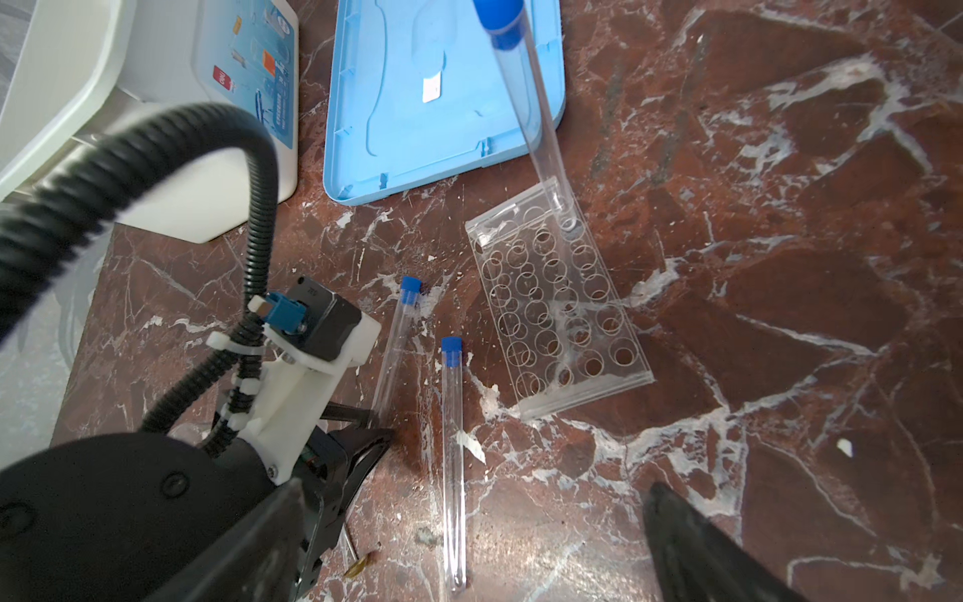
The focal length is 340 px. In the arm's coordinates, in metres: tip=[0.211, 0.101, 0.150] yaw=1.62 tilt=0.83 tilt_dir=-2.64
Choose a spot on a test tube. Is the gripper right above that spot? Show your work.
Test tube: at (453, 454)
Spot straight below the gripper: (561, 439)
Gap right in the picture: about -0.079 m
Gap up in the picture: about -0.012 m
Picture right, in the arm's axes = (cos(yaw), sin(yaw)) = (cos(1.62), sin(1.62)) = (-0.049, 0.999)
Picture up, in the arm's axes = (-sin(yaw), cos(yaw)) = (-0.999, -0.049)
Move = gap right * picture right + gap up * picture up = -0.079 * (-0.049, 0.999) + (-0.012) * (-0.999, -0.049) = (0.016, -0.078) m
New position = tip + move = (0.211, 0.101) + (0.016, -0.078) = (0.227, 0.023) m
Distance to move = sqrt(0.016^2 + (-0.078)^2) = 0.080 m
Lined up (within 0.02 m)? 0.080 >= 0.02, so no
